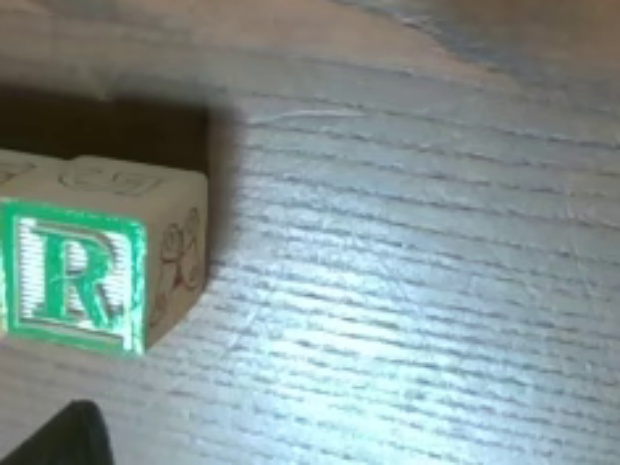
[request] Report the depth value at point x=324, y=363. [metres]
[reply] 0.189 metres or so.
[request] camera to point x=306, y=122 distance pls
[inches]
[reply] Its depth is about 6.7 inches.
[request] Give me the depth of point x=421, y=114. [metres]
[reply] 0.164 metres, roughly.
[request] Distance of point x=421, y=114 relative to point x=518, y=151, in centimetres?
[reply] ~2.0 centimetres
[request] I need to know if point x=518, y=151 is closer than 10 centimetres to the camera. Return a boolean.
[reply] False
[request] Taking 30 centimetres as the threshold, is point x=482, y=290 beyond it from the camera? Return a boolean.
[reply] False
